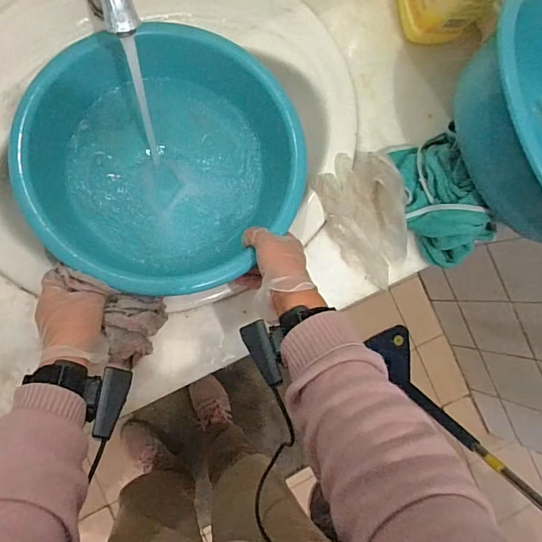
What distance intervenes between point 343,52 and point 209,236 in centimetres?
33.9

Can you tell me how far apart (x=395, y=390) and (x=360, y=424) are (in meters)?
0.050

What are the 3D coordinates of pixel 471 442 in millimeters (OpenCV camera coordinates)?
(480, 413, 1100)

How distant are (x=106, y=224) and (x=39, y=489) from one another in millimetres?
349

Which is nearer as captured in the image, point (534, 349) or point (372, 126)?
point (372, 126)

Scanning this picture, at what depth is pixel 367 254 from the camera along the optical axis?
0.616 meters

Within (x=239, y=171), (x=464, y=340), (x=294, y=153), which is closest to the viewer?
(x=294, y=153)

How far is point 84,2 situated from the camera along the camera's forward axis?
21.86 inches

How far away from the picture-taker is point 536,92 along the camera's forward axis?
0.733 m

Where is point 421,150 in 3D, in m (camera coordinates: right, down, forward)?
(0.210, -0.170, 0.635)

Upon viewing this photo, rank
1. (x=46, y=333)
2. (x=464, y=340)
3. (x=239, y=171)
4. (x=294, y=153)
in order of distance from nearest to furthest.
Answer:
(x=46, y=333)
(x=294, y=153)
(x=239, y=171)
(x=464, y=340)

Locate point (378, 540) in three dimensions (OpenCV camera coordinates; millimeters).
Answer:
(72, 181, 302)

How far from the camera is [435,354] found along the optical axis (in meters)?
1.511

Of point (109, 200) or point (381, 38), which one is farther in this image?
point (381, 38)

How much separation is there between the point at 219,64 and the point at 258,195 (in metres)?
0.185

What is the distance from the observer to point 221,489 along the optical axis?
2.726ft

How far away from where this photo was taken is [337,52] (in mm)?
641

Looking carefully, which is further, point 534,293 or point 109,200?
point 534,293

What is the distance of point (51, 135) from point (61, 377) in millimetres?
317

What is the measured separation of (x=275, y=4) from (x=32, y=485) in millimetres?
658

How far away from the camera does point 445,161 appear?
61.1 cm

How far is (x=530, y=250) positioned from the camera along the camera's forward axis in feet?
3.343

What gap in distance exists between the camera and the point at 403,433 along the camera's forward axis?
350 millimetres
